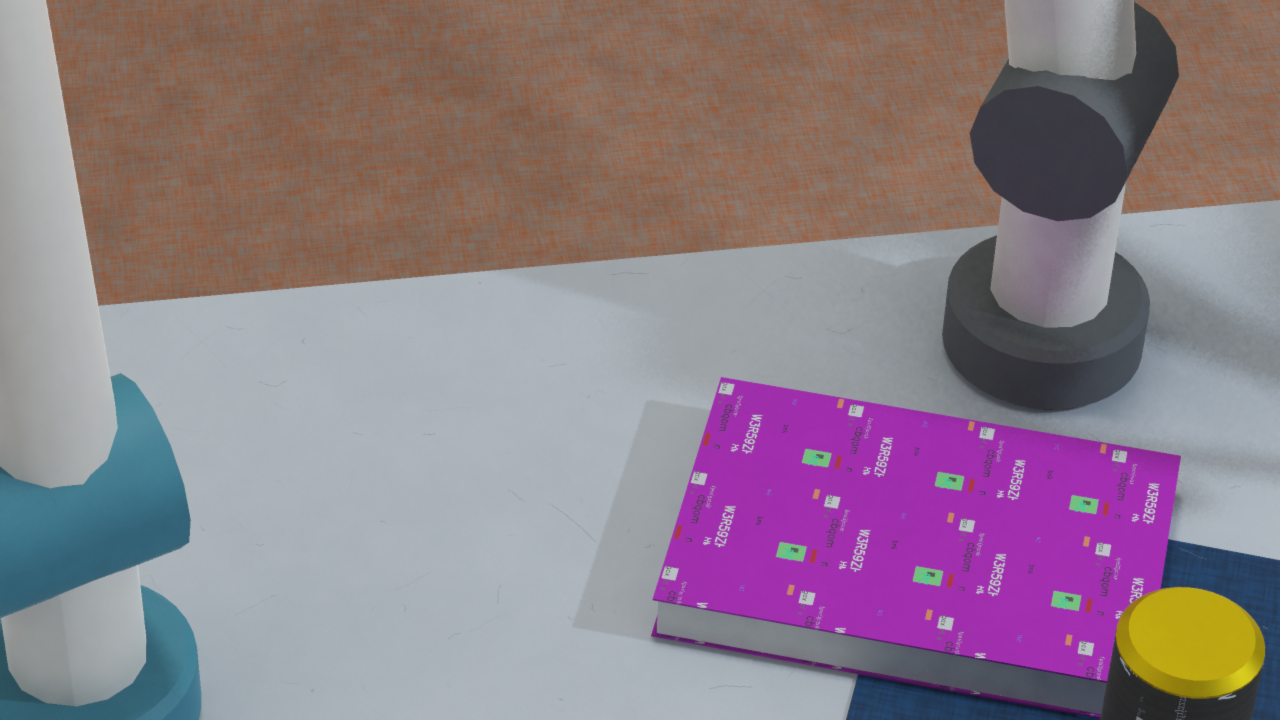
Question: Can you tell me which is farther away, the spot at 611,635 or the spot at 815,208?
[a] the spot at 611,635 [b] the spot at 815,208
Answer: [b]

Question: Note to self: check how much farther the spot at 527,170 is from the camera than the book seen at 913,545.
[a] 0.42m [b] 1.27m [c] 2.20m [d] 0.73m
Answer: [b]

Question: Is the spot at 183,218 nearer to the point the photo was taken from than the spot at 159,470?
[a] Yes [b] No
Answer: [b]

Question: Find the distance between the spot at 713,625 and the camera.
[a] 9.82m [b] 5.09m [c] 2.64m [d] 1.37m
Answer: [d]

Question: Where along the depth axis is the spot at 733,417, counting from the camera?
[a] 0.69m [b] 1.45m
Answer: [b]

